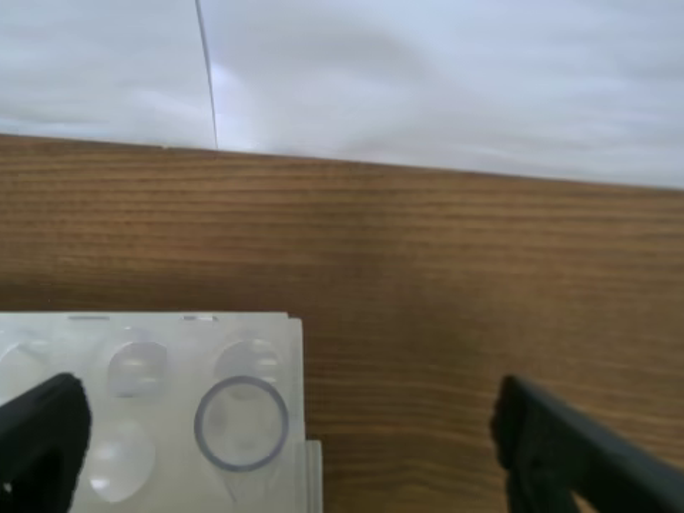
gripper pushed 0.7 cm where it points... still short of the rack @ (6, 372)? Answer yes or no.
yes

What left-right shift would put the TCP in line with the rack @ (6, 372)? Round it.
8 cm to the left

